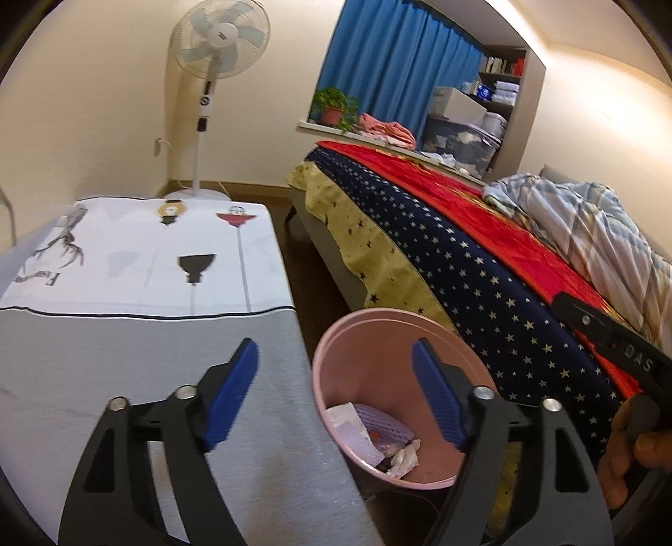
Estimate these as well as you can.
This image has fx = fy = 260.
Question: Estimate how far from the lens the point at (231, 167) is. Use millimeters. Tell me briefly.
Answer: It's about 1344 millimeters away.

Question: what is distance of the point at (208, 160) to the camera
Use millimeters. Tell me briefly.
Answer: It's 1256 millimeters away.

Question: Estimate the distance between the camera and the point at (232, 319). Use millimeters. Tell me briefly.
Answer: The depth is 265 millimeters.

Question: What is the direct line distance between the point at (232, 319) and the point at (231, 167) (millimeters)? Tell me briefly.
Answer: The distance is about 1369 millimeters.

